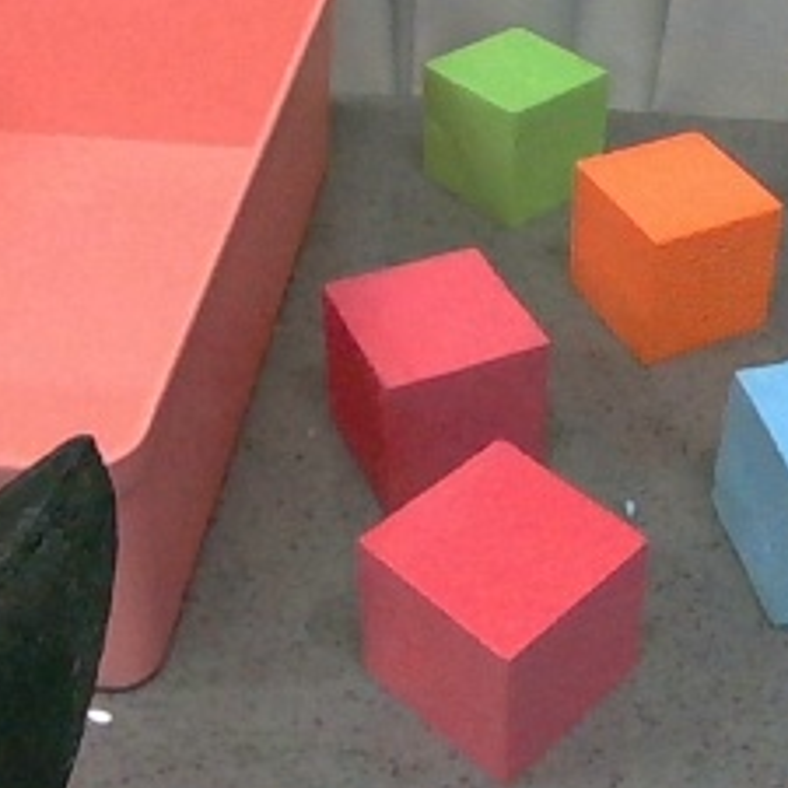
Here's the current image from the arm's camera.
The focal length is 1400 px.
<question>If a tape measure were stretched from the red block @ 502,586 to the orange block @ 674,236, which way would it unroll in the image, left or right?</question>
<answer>Right</answer>
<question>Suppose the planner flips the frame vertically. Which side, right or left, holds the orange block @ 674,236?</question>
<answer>Right</answer>
